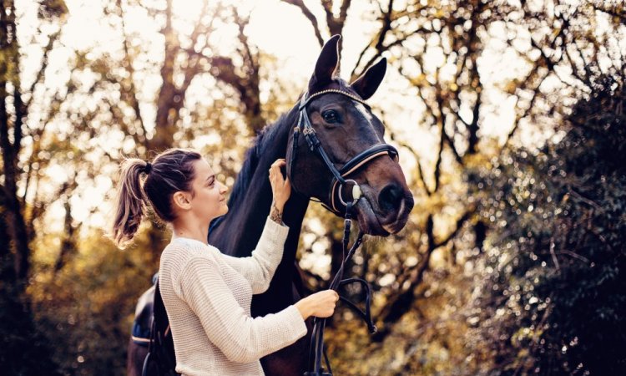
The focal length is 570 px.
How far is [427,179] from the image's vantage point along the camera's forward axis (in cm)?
939

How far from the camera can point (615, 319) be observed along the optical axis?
14.9 feet

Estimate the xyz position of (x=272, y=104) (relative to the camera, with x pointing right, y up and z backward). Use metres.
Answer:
(-0.62, 1.27, -8.71)

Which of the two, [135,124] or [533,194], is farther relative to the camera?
[135,124]

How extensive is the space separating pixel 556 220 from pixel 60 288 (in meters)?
5.83

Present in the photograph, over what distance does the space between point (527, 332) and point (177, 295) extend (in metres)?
3.86

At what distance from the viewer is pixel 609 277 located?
15.1ft

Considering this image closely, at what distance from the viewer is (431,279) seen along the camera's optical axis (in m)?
8.74

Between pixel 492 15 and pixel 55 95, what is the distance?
512 cm

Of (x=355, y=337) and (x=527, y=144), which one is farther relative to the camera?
(x=355, y=337)

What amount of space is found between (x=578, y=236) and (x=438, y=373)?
233 centimetres

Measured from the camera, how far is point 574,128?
520cm

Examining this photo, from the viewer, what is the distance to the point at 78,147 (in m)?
7.35

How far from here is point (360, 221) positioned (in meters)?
2.41

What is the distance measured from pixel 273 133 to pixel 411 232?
6.18m

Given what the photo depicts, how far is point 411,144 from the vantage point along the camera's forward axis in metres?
9.20

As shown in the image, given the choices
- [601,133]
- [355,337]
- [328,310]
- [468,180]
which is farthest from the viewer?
[355,337]

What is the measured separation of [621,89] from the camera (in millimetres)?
4781

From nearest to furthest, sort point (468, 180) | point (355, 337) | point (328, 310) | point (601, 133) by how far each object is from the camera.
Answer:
point (328, 310), point (601, 133), point (468, 180), point (355, 337)

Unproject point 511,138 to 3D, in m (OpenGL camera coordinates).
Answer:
(2.46, 0.62, -7.07)

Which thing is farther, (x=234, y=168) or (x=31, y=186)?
(x=234, y=168)

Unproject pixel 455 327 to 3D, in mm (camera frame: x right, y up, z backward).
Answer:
(1572, -1535, -6293)

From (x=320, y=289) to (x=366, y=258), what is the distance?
92 centimetres
